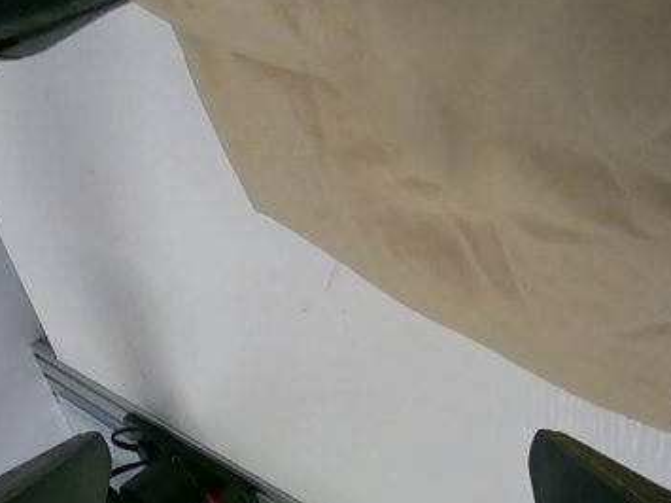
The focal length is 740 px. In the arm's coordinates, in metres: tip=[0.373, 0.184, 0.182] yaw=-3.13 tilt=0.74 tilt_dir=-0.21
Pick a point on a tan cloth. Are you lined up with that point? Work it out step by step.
Tan cloth: pixel (588, 138)
Where the gripper would land, going straight down: (610, 202)
Gap right in the image ≈ -0.011 m
Gap up in the image ≈ 0.018 m
Image right, in the arm's axes = (cos(yaw), sin(yaw)) = (cos(-3.13), sin(-3.13)) = (-1.000, -0.012)
Image up, in the arm's axes = (-sin(yaw), cos(yaw)) = (0.012, -1.000)
Move = gap right · image right + gap up · image up = -0.011 · (-1.000, -0.012) + 0.018 · (0.012, -1.000) = (0.011, -0.018) m
Target = tip + move = (0.373, 0.184) + (0.011, -0.018) = (0.384, 0.166) m
Distance to move = √(0.011² + (-0.018)²) = 0.021 m
Lined up (within 0.02 m)? 0.021 ≥ 0.02, so no
